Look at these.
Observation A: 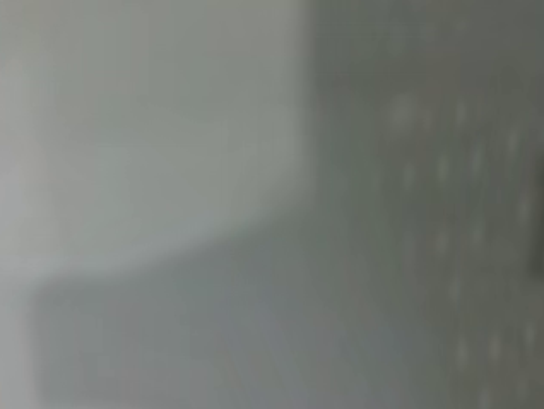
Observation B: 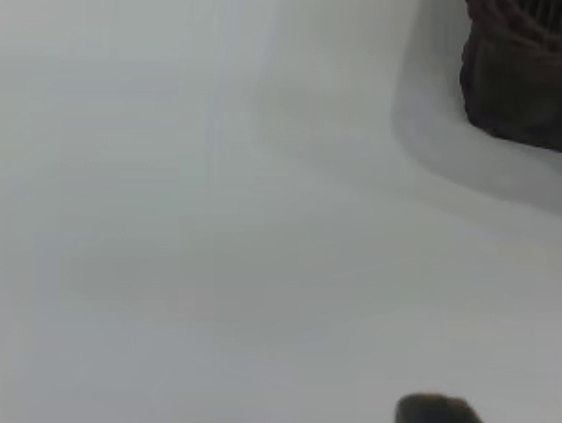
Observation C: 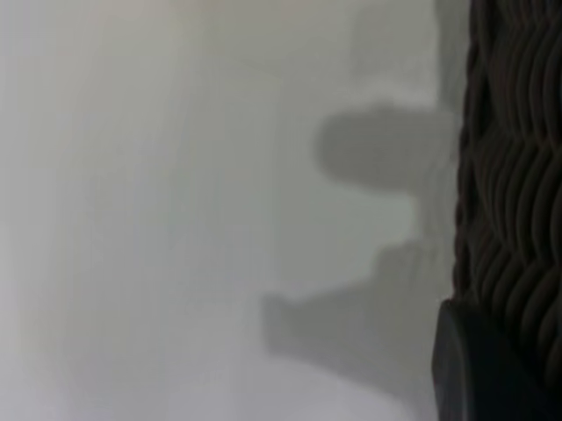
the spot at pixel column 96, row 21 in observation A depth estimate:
0.174 m
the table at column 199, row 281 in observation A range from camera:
0.184 m
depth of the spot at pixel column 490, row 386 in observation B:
0.495 m
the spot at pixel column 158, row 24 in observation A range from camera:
0.174 m
